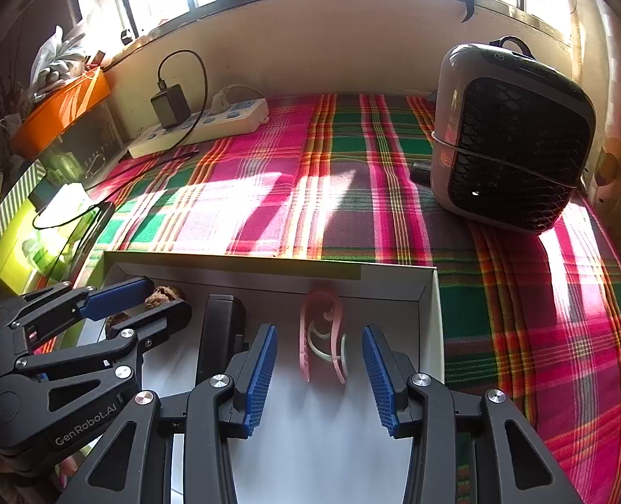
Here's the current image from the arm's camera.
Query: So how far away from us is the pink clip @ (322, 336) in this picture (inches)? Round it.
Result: Approximately 5 in
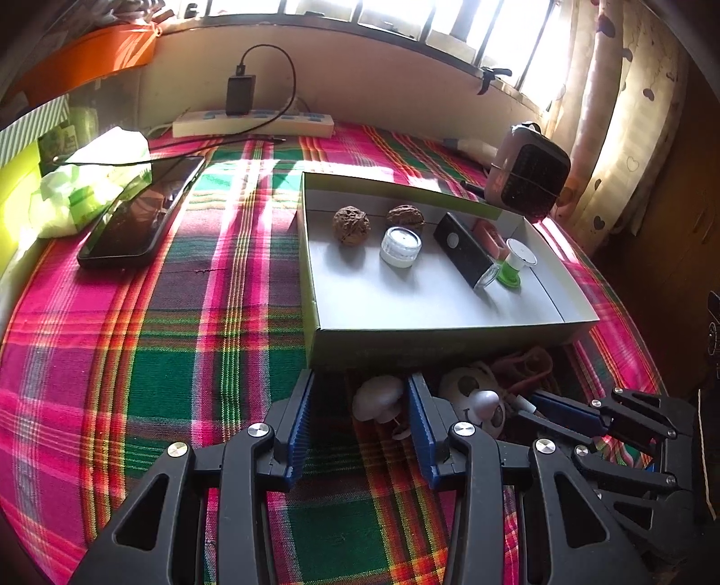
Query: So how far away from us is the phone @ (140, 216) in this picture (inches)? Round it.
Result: Approximately 7 in
